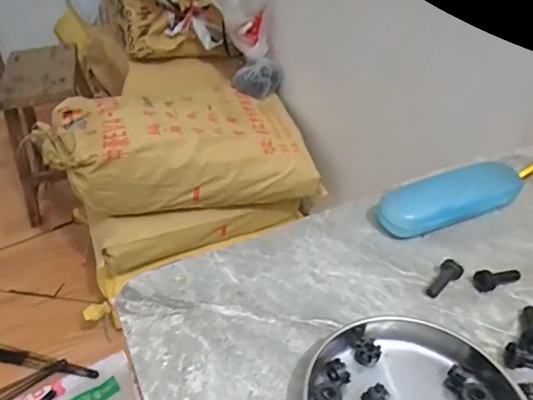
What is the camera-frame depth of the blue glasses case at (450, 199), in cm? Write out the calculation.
Edges: (378, 221), (518, 173)
Actual size parallel to the image plane ~ 14.7 cm
Size in the image = sqrt((518 - 378)**2 + (221 - 173)**2) = 148 px
Focal length ~ 460 px
Depth = focal length * actual size / size in the image = 460 * 14.7 / 148 = 45.7 cm
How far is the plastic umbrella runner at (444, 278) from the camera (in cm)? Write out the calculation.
Edges: (457, 263), (426, 294)
Actual size parallel to the image plane ~ 3.8 cm
Size in the image = sqrt((457 - 426)**2 + (294 - 263)**2) = 44 px
Depth = focal length * actual size / size in the image = 460 * 3.8 / 44 = 39.7 cm
